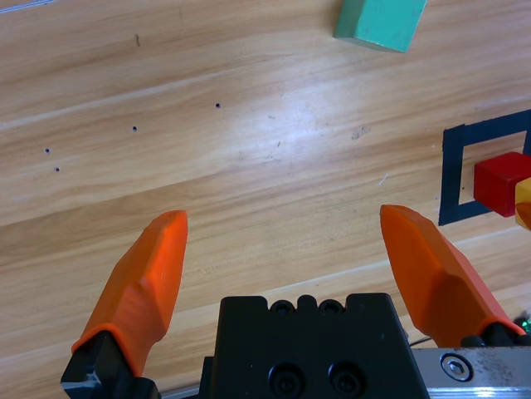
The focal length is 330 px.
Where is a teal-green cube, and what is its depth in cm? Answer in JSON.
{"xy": [379, 22], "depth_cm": 20.4}
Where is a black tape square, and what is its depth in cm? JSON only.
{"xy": [453, 179], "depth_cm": 31.3}
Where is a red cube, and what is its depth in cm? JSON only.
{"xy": [500, 184], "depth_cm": 28.2}
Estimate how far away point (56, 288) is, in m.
0.307
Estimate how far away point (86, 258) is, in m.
0.297
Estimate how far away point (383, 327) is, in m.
0.071
